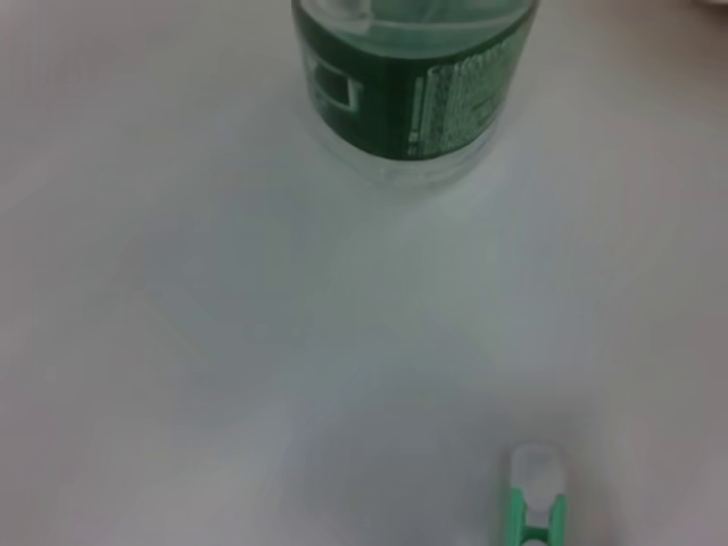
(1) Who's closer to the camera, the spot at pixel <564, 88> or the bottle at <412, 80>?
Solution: The bottle at <412, 80>.
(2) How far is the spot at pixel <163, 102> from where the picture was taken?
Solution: About 9.2 in.
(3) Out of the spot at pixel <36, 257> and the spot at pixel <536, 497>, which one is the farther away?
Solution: The spot at pixel <36, 257>.
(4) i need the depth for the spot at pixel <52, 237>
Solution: About 8.8 in.
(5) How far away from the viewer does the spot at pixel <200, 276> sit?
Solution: About 8.6 in.
